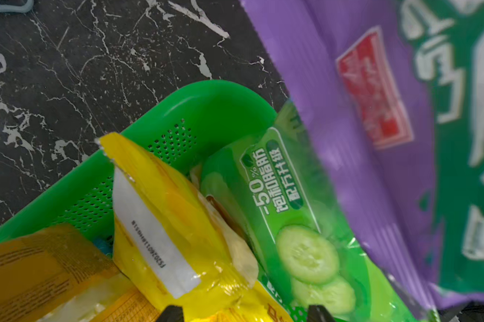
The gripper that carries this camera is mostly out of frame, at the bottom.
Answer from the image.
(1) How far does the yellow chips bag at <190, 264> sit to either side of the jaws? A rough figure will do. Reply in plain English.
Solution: That's 3 centimetres to the left.
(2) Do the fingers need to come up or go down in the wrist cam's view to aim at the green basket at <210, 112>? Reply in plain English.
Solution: Up, toward the green basket at <210, 112>.
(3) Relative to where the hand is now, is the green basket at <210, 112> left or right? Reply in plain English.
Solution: That's left.
